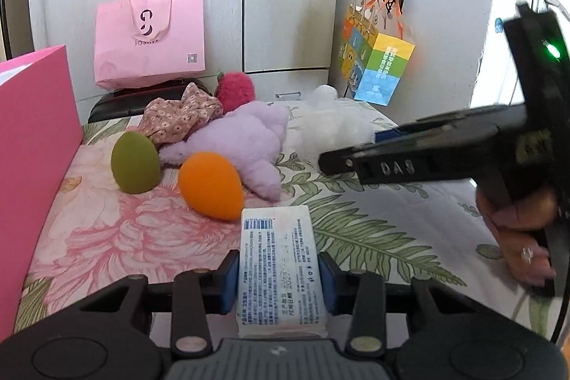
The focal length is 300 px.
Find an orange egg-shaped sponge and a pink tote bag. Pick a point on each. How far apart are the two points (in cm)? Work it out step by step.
Orange egg-shaped sponge: pixel (210, 184), depth ≈ 18.7 cm
Pink tote bag: pixel (150, 38), depth ≈ 68.3 cm
Offset in the image plane ≈ 50.3 cm
Depth offset = 68.3 − 18.7 = 49.6 cm
Distance = √(offset in the image plane² + depth offset²) = √(50.3² + 49.6²) = 70.6 cm
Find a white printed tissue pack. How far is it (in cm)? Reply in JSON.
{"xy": [281, 301], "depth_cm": 12.1}
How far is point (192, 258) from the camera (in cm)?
17.1
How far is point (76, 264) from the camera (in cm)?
15.5
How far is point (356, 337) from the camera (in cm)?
6.4
